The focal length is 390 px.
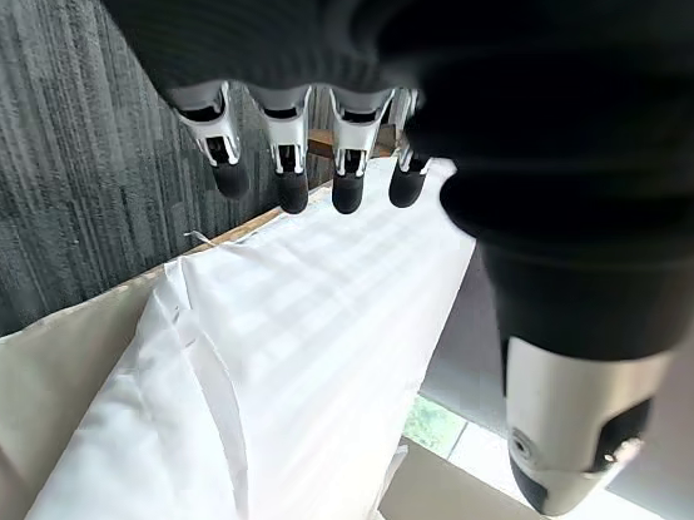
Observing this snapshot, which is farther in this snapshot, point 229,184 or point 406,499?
point 406,499

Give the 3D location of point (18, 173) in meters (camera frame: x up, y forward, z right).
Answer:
(0.129, 0.604, -0.495)

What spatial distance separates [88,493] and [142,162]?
2.116 ft

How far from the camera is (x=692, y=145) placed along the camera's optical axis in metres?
0.046

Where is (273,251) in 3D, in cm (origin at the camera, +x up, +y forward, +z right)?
(1.1, 51.3, -9.6)

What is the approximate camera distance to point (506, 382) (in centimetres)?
7.6

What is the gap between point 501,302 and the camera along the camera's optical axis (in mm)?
68

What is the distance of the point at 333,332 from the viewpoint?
443 millimetres

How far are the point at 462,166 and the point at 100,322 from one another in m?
0.466

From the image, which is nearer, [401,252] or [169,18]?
[169,18]

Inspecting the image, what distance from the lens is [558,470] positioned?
0.239 ft

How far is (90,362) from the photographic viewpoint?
395 millimetres

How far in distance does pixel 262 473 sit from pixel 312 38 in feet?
1.123

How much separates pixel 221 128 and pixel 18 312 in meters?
0.758

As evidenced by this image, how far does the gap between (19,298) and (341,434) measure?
0.608m

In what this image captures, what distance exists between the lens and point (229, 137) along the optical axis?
0.461ft

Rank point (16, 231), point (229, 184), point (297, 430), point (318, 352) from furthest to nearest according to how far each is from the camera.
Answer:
point (16, 231)
point (318, 352)
point (297, 430)
point (229, 184)

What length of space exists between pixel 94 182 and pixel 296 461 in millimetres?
617

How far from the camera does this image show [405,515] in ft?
4.786

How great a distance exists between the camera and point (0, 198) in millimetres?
594

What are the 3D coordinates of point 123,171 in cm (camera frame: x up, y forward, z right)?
(16.2, 74.0, -41.1)

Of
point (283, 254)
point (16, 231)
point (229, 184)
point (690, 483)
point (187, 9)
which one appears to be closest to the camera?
point (187, 9)

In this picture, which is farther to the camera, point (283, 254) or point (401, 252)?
point (401, 252)
